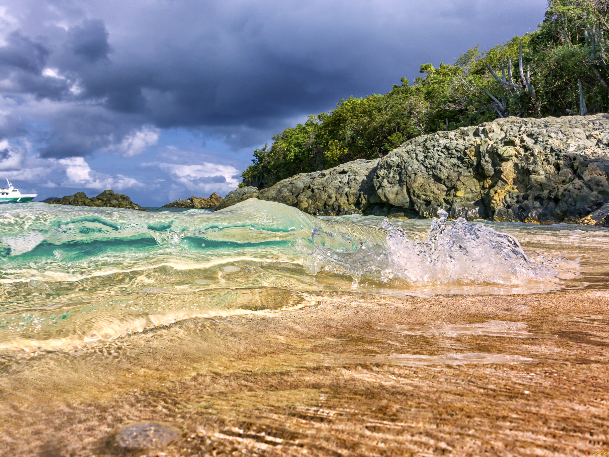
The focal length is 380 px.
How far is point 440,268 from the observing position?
10.3 feet

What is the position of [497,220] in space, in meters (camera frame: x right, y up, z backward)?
(5.58, 0.24, -11.00)

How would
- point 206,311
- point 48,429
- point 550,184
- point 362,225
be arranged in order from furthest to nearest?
point 550,184
point 362,225
point 206,311
point 48,429

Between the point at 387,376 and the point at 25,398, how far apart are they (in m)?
1.03

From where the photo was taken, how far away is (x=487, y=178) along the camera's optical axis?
1204cm

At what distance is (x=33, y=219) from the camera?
2794 mm

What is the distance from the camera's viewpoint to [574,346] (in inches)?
52.1

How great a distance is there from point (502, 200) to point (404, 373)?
11562 millimetres

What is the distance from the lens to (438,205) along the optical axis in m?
12.6

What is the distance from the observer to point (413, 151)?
13.8 metres

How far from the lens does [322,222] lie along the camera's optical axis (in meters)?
4.07

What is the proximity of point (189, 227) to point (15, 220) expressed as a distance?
3.98ft

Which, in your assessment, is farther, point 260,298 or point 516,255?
point 516,255

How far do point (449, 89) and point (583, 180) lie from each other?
11303mm

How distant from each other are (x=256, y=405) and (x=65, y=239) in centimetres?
249

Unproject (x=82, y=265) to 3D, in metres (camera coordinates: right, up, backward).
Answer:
(-1.57, -0.26, -2.67)

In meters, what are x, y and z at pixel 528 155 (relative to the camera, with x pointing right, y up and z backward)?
(6.40, 2.10, -10.88)

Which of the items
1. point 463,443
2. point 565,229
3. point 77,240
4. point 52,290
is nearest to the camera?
point 463,443

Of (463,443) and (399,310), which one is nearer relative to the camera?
(463,443)

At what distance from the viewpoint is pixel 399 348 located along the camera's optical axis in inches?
55.2

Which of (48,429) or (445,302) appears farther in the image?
(445,302)

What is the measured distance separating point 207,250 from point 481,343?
2248 mm

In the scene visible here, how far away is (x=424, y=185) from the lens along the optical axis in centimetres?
1299
